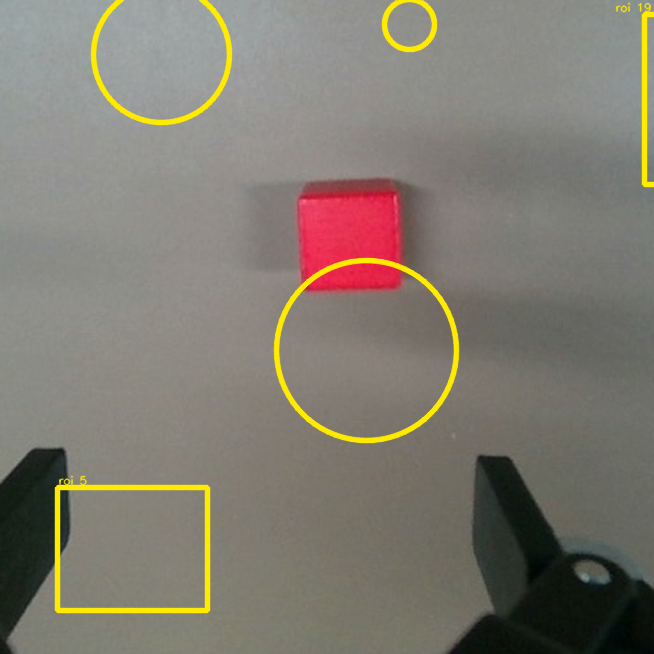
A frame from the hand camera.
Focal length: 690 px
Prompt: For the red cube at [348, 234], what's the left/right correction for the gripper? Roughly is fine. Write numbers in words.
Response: Three centimetres to the right

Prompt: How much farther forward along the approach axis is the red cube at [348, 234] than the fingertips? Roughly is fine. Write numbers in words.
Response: Eighteen centimetres

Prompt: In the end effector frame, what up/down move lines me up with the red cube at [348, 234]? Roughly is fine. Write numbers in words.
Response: Five centimetres up

